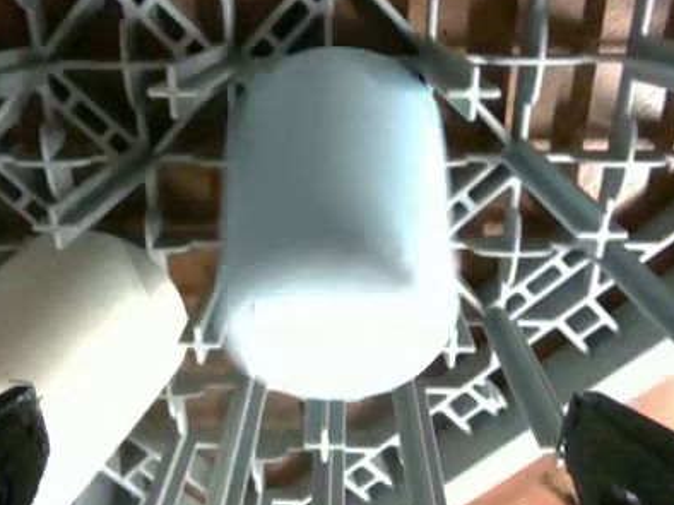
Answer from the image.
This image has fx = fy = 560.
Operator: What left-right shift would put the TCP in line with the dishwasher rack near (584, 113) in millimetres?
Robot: 111 to the right
